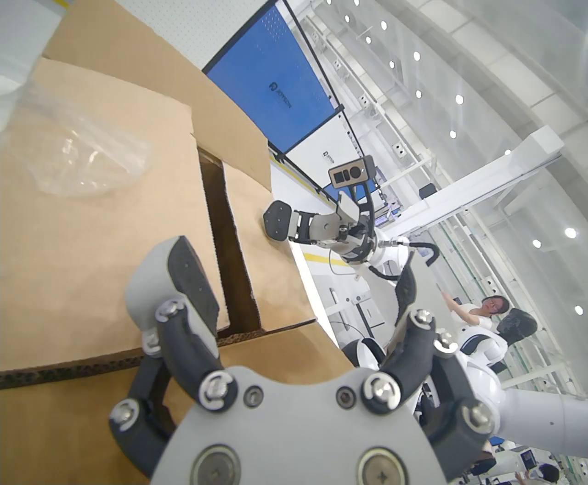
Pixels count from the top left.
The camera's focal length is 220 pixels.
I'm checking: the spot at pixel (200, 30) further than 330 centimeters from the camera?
nope
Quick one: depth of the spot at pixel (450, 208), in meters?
The depth is 4.947 meters.
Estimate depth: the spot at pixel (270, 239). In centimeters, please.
Close to 31.4 centimeters.
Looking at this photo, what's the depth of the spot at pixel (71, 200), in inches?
I'd estimate 5.1 inches.
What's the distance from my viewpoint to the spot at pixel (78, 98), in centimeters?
Approximately 15.6 centimeters.
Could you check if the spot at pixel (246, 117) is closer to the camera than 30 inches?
yep
